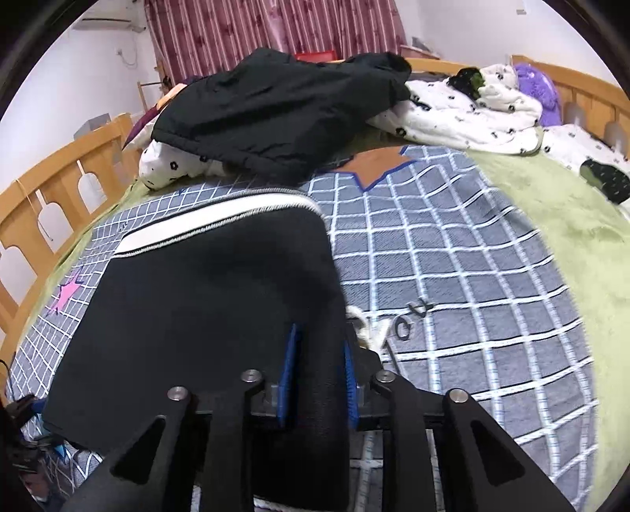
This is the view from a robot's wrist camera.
| nearer item, the surface at (427,293) vs the surface at (425,331) | surface at (425,331) |
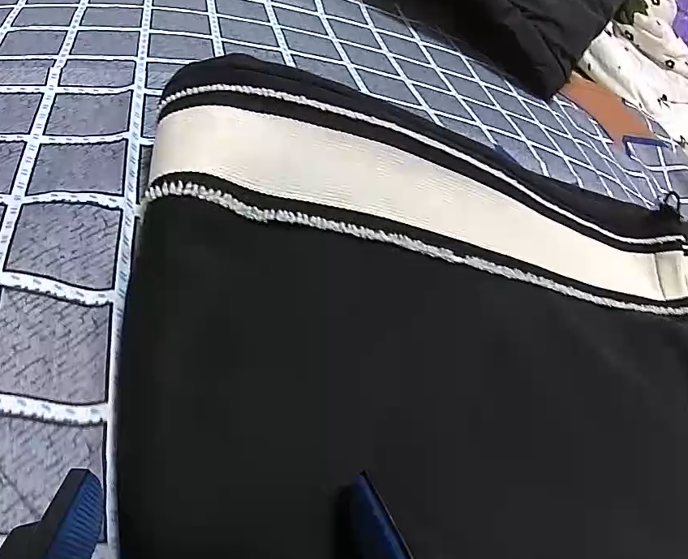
| nearer item, the surface at (145,414) vs the surface at (119,167) | surface at (145,414) |
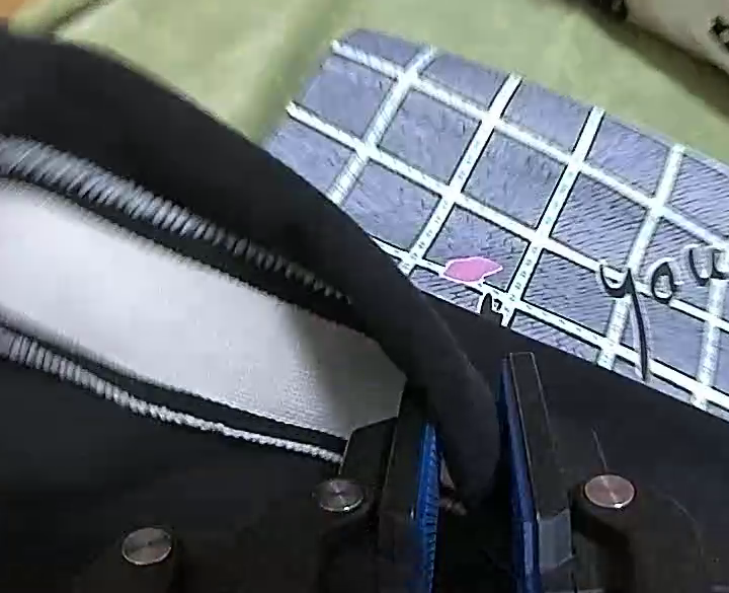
| nearer item, the surface at (400,81) vs the surface at (306,23) | surface at (400,81) |
